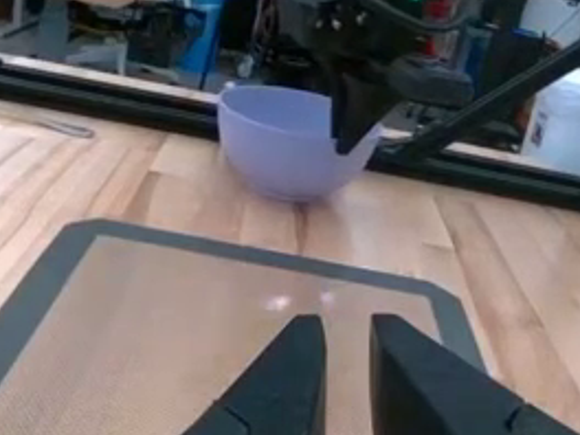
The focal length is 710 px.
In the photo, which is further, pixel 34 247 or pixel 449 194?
pixel 449 194

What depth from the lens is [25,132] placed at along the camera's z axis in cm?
67.0

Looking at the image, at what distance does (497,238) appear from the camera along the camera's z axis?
662mm

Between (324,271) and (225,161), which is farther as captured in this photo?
(225,161)

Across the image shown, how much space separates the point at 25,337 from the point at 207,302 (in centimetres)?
11.7

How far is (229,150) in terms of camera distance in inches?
25.05

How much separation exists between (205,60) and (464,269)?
9.953 feet

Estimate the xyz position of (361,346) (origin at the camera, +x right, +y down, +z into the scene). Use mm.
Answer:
(45, 81, 449)

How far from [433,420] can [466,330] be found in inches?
17.22

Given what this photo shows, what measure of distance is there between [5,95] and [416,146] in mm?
439

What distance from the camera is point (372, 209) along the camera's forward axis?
0.665 metres

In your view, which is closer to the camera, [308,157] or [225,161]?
[308,157]

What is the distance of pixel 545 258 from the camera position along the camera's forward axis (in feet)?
2.102

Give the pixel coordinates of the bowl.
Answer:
[295,146]

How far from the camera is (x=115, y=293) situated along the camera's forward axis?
17.62 inches

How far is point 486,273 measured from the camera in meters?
0.586

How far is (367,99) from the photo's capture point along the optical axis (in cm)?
54.5

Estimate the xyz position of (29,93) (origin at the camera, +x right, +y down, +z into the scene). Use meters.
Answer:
(-0.274, -0.130, 0.748)
